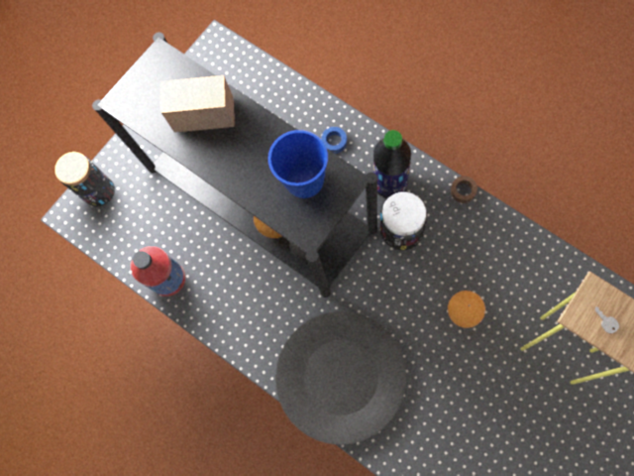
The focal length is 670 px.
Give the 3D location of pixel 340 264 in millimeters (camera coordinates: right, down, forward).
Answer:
(44, 49, 1252)

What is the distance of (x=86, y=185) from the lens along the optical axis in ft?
4.074

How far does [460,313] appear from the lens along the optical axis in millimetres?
1161

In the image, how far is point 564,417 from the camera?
115.0cm

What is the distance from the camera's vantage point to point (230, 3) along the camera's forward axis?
2397mm

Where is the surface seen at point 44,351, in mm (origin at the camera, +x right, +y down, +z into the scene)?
(-843, 351, 2097)

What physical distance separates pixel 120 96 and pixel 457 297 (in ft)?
2.179

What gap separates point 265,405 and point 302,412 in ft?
2.759

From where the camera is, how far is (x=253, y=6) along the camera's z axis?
7.826 feet

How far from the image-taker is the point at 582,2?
2.277m

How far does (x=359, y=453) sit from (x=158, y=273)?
47.2 cm

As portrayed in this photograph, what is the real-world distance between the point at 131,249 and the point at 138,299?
850 millimetres

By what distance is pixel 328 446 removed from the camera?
1941mm

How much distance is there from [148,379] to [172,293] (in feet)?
2.878

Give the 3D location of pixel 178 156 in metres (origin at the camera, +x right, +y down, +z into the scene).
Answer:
(-0.216, -0.128, 1.055)

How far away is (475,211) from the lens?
126.9cm

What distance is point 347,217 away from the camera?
1.277 meters

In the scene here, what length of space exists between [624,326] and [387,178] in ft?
1.559
